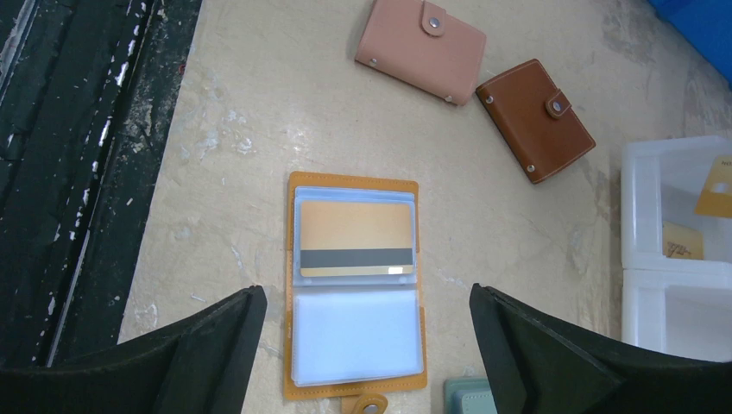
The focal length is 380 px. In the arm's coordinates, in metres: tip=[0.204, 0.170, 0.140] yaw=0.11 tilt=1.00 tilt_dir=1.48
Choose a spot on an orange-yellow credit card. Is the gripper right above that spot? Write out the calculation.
Orange-yellow credit card: at (356, 243)
Spot straight below the gripper: (315, 303)
Gap right in the image: about 0.030 m
Gap up in the image: about 0.043 m
Image right, in the arm's axes = (cos(yaw), sin(yaw)) = (cos(0.11), sin(0.11)) = (0.994, 0.110)
Image up, in the arm's axes = (-sin(yaw), cos(yaw)) = (-0.110, 0.994)
Move = gap right * image right + gap up * image up = 0.030 * (0.994, 0.110) + 0.043 * (-0.110, 0.994) = (0.025, 0.046) m
Goal = tip + move = (0.204, 0.170) + (0.025, 0.046) = (0.229, 0.216) m
Distance to move = sqrt(0.025^2 + 0.046^2) = 0.052 m
Lined up (within 0.02 m)? 0.052 >= 0.02, so no
